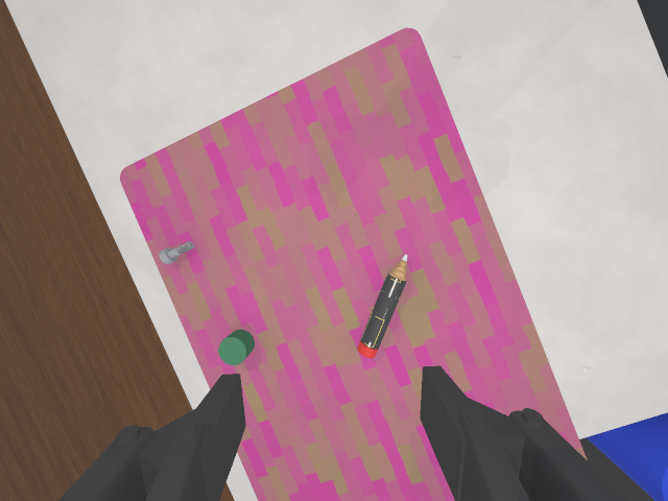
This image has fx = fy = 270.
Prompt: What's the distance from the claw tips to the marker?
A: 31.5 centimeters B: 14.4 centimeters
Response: B

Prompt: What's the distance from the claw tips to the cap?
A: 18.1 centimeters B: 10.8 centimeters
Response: A

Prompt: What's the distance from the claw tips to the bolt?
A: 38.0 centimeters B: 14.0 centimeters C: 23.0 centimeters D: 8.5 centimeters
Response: C

